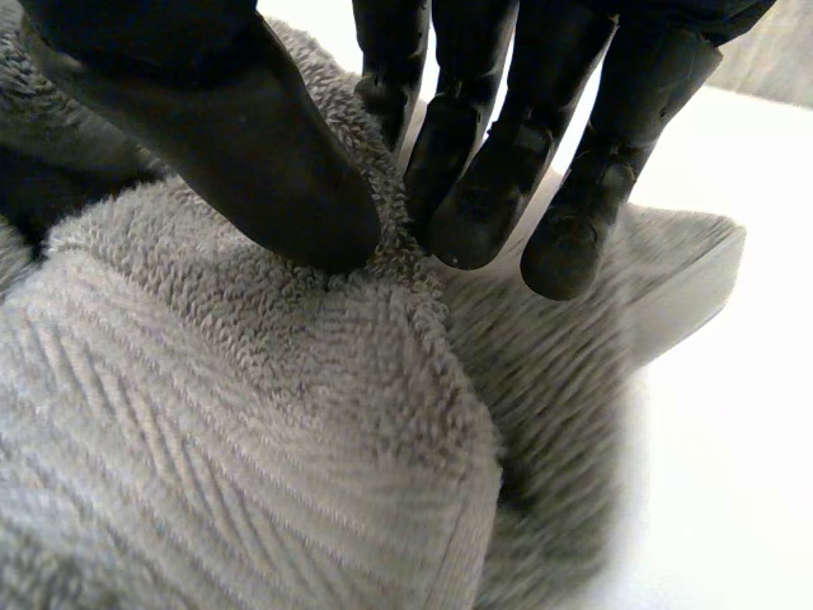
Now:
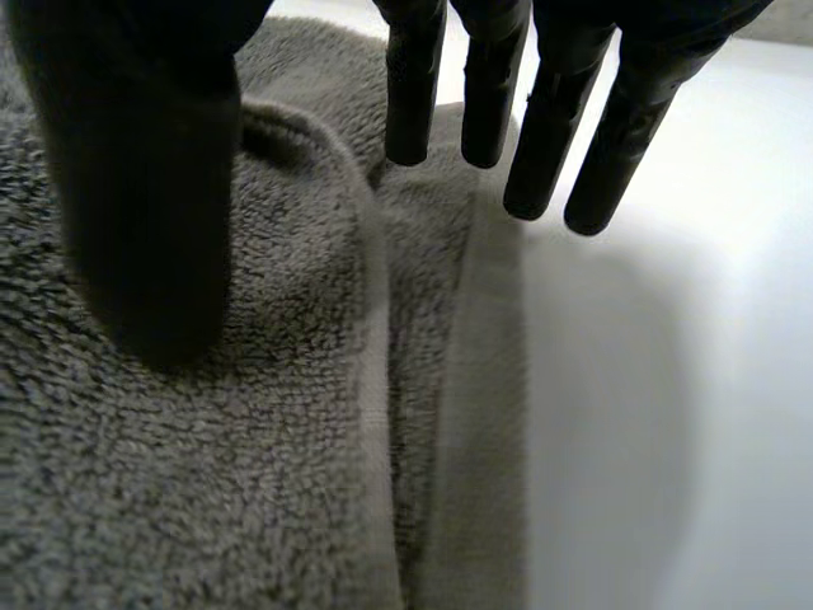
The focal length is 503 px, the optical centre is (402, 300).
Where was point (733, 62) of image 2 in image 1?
out of view
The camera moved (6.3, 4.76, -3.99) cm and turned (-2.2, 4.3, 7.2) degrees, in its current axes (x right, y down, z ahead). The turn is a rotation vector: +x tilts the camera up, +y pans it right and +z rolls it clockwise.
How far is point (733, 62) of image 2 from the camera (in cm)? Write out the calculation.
Same point in image 1: out of view, so can't triangulate
Estimated depth ≈ 43.6 cm
